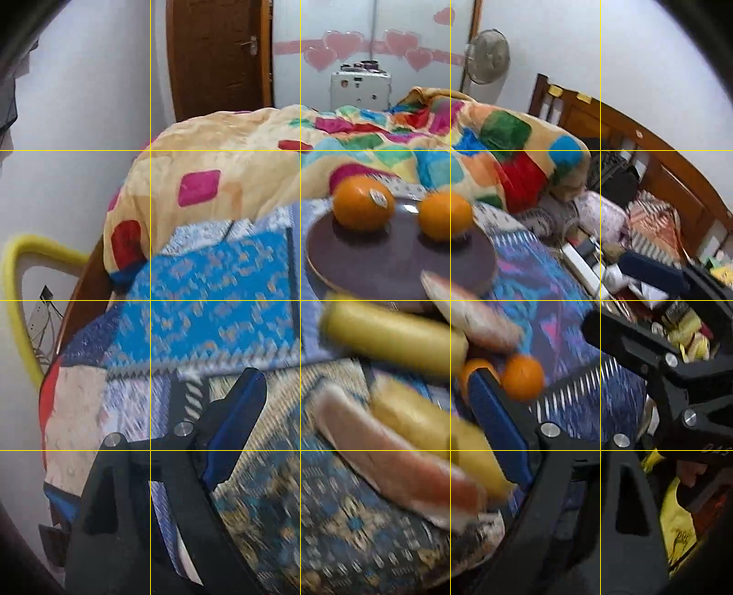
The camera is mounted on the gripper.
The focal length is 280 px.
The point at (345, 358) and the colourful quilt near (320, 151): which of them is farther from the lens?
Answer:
The colourful quilt near (320, 151)
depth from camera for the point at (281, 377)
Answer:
19.2 cm
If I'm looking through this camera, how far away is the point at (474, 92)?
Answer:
152.2 cm
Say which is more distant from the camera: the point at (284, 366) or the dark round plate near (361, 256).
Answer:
The dark round plate near (361, 256)
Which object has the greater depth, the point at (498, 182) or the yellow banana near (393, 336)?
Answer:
The point at (498, 182)
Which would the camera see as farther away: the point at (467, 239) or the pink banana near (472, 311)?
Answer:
The point at (467, 239)
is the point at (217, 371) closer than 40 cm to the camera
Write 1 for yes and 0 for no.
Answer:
1
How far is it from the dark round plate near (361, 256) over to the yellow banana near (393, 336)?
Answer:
11.4 cm
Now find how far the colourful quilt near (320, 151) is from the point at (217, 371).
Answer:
44.0 cm
